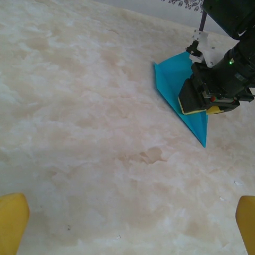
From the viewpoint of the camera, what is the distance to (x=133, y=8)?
1.888 ft

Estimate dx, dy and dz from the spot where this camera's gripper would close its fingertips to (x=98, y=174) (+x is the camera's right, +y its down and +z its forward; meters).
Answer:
(-0.040, 0.027, 0.181)

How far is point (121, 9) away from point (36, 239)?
1.791 feet

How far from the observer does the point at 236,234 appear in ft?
0.97

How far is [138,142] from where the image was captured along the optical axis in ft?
1.07

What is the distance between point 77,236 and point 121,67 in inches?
11.98

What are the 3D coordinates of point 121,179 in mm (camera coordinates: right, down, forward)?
(-9, 70, 282)

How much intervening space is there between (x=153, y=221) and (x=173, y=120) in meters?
0.18

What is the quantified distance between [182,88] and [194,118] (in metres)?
0.06

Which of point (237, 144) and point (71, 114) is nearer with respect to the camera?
point (71, 114)

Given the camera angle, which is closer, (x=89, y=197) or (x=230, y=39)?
(x=89, y=197)

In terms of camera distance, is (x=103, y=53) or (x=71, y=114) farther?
(x=103, y=53)

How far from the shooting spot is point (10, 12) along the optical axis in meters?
0.39

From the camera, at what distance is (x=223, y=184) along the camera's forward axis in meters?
0.34

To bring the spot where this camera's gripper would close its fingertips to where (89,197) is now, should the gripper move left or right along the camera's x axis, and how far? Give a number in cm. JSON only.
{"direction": "left", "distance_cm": 4.8}

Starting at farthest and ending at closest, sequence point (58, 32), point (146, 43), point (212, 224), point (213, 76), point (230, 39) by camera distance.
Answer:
point (230, 39) > point (146, 43) > point (58, 32) > point (213, 76) > point (212, 224)

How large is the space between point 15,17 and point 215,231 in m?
0.49

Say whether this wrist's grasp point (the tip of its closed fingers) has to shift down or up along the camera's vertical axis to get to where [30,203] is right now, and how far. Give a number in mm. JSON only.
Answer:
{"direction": "down", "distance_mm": 48}

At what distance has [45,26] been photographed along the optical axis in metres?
0.40

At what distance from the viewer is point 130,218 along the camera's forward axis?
257 millimetres

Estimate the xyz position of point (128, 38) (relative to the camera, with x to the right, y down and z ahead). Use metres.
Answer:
(0.002, -0.204, 0.480)

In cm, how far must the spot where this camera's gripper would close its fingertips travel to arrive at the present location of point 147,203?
19.5

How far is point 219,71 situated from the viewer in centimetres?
30.6

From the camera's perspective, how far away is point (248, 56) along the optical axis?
263 millimetres

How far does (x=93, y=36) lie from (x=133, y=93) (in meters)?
0.16

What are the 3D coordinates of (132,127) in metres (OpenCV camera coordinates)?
(0.007, 0.000, 0.339)

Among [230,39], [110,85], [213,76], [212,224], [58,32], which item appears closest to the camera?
[212,224]
